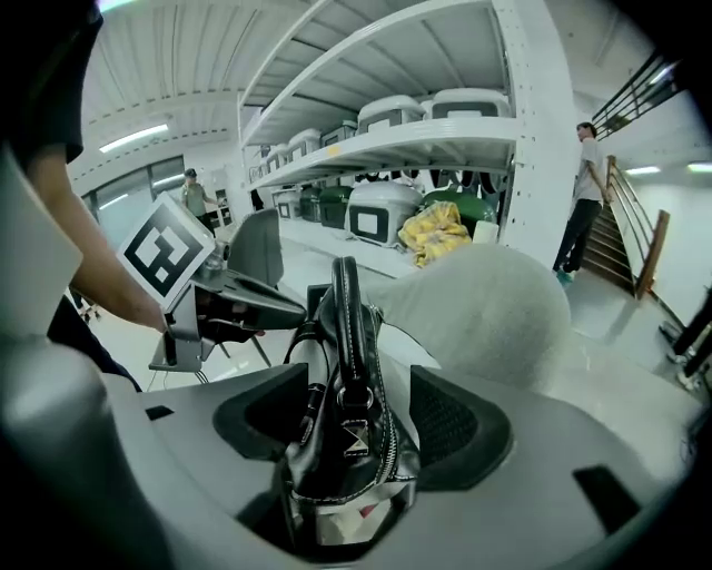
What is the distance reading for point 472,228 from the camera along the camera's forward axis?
49.5 cm

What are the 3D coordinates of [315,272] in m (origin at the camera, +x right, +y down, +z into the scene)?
(-0.391, -0.122, 1.584)

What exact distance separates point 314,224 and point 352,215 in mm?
514

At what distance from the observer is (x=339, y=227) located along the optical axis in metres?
1.004

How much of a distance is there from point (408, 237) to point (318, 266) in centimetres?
122.0

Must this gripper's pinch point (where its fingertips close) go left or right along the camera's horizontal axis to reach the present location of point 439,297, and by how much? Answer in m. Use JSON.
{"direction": "right", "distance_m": 0.182}

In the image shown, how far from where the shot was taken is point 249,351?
1.117 m

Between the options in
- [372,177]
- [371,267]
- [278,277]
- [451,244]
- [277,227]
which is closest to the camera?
[451,244]

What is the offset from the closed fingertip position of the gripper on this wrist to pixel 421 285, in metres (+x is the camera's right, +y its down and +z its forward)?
(0.153, -0.052, 0.257)

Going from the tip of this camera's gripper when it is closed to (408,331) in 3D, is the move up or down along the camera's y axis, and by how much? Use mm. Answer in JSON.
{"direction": "down", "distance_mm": 67}

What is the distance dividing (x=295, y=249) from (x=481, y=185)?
2018mm

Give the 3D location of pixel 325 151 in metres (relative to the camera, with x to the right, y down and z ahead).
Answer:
(-0.119, -0.516, 0.549)

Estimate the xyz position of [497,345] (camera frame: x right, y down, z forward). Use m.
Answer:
(0.215, 0.092, 0.203)

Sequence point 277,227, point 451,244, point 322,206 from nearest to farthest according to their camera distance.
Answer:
point 451,244
point 277,227
point 322,206

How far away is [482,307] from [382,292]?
234 millimetres

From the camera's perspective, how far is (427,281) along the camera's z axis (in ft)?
1.156

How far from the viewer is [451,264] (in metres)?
0.313

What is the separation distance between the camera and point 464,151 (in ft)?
1.656

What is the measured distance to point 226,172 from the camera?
2906 millimetres

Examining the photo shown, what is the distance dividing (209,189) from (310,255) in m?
3.636

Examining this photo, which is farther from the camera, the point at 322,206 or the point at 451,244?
the point at 322,206

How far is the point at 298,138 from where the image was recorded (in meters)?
0.846

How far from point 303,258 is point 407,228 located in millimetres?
1483

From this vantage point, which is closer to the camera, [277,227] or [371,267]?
[371,267]

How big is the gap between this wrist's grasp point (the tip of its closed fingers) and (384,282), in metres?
0.337

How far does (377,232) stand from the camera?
0.698 metres

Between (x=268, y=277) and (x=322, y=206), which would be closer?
(x=268, y=277)
